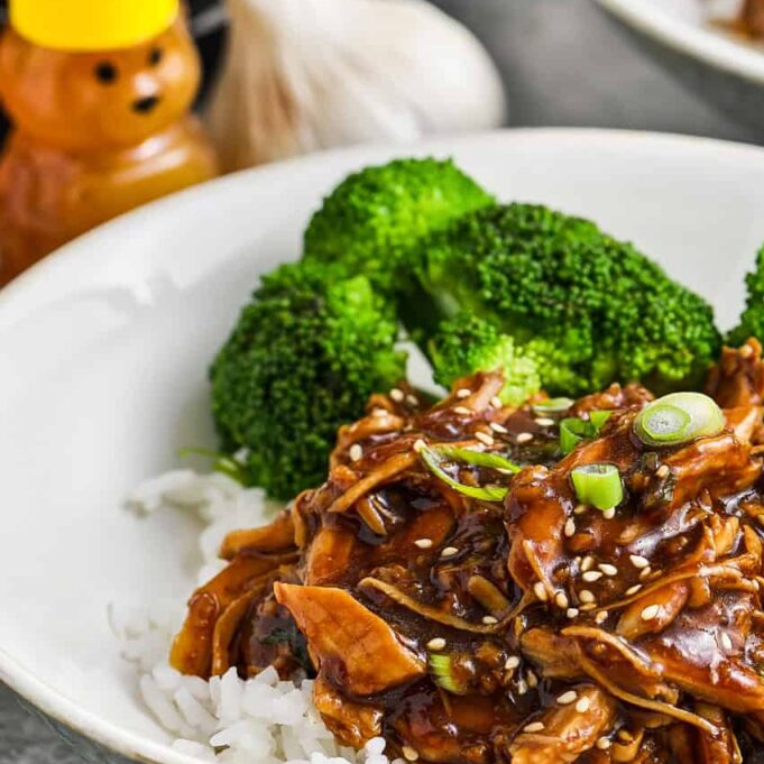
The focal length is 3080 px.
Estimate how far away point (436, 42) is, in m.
0.710
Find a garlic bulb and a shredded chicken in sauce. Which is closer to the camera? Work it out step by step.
Garlic bulb: at (331, 53), depth ≈ 69.6 cm
Shredded chicken in sauce: at (585, 594), depth ≈ 49.7 cm
Compare the depths: 49.7 < 69.6
Closer to the camera: shredded chicken in sauce
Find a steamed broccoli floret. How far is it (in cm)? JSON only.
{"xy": [558, 306], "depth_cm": 58.3}
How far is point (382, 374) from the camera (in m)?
0.588
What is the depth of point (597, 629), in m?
0.490
